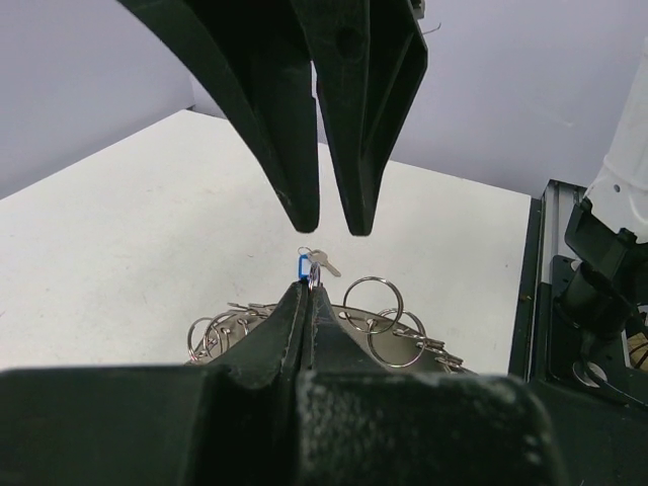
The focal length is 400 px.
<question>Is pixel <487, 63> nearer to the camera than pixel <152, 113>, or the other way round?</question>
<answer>Pixel <487, 63>.</answer>
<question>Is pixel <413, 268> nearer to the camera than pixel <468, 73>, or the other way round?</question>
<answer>Pixel <413, 268>.</answer>
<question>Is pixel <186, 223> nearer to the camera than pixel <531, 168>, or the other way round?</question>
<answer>Pixel <186, 223>.</answer>
